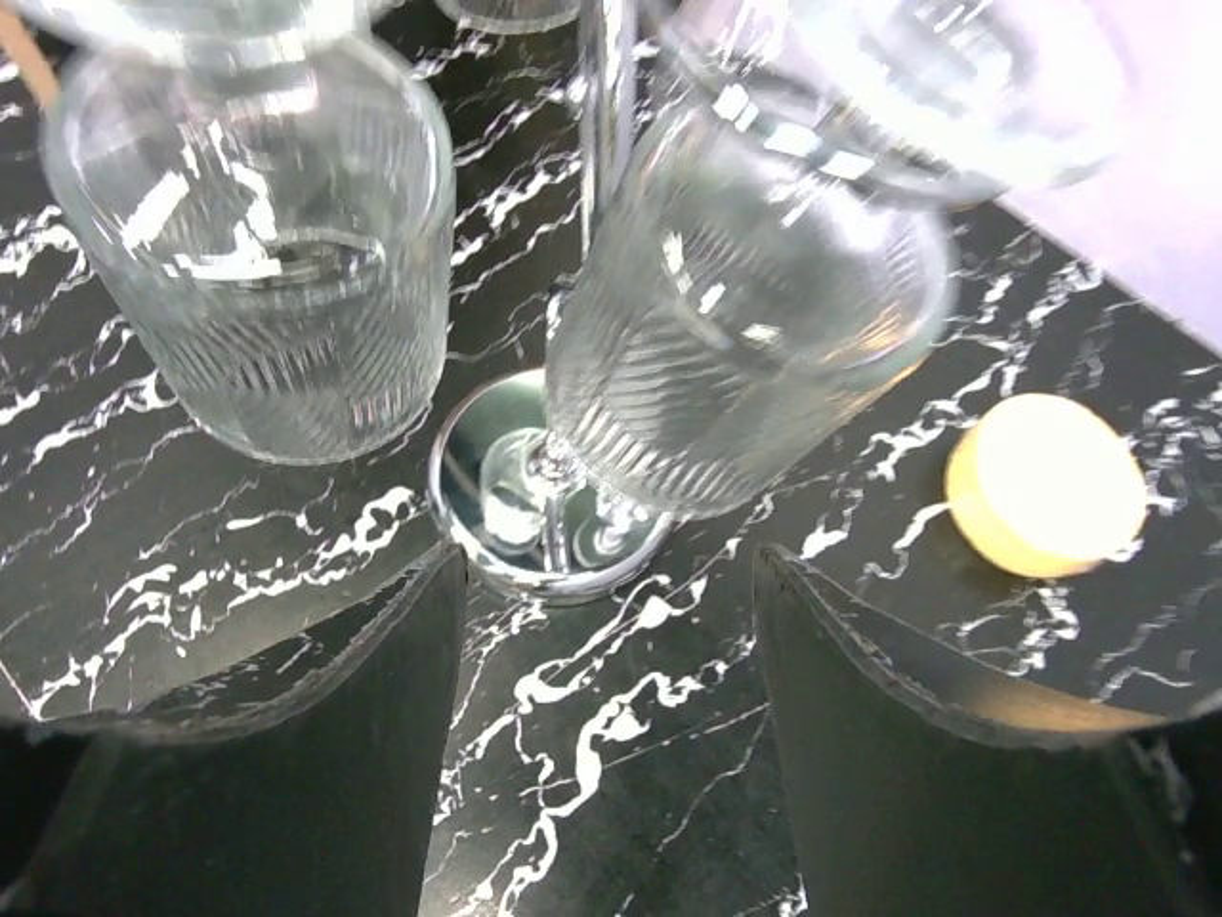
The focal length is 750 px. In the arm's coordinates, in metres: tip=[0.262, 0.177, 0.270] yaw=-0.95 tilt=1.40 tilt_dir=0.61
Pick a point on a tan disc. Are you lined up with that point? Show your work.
Tan disc: at (1045, 488)
Where the gripper would land, going straight down: (561, 765)
Gap right in the picture ≈ 0.272 m
Gap up in the picture ≈ 0.146 m
Picture right, in the arm's axes = (cos(yaw), sin(yaw)) = (cos(-0.95), sin(-0.95)) = (0.582, -0.813)
Picture up, in the arm's axes = (-sin(yaw), cos(yaw)) = (0.813, 0.582)
Move = gap right × picture right + gap up × picture up = 0.272 × (0.582, -0.813) + 0.146 × (0.813, 0.582) = (0.277, -0.136) m
Goal = tip + move = (0.262, 0.177) + (0.277, -0.136) = (0.539, 0.041) m
Length of the move = √(0.277² + (-0.136)²) = 0.309 m
Lined up (within 0.02 m)? 0.309 ≥ 0.02, so no
